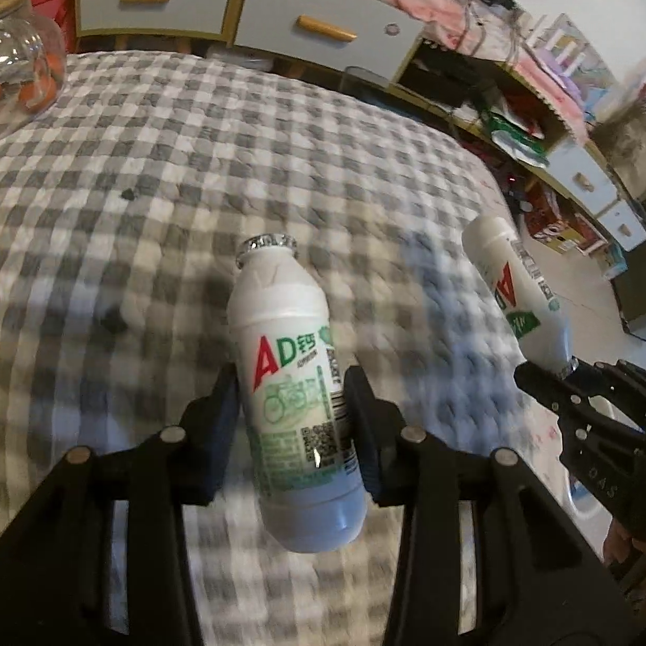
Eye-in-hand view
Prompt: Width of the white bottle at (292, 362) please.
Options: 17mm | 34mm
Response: 34mm

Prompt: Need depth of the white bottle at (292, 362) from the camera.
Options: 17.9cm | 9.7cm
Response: 9.7cm

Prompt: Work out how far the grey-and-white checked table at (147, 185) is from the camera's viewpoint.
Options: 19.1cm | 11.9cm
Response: 19.1cm

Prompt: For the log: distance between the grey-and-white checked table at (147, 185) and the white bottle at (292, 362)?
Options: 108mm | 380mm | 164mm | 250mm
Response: 164mm

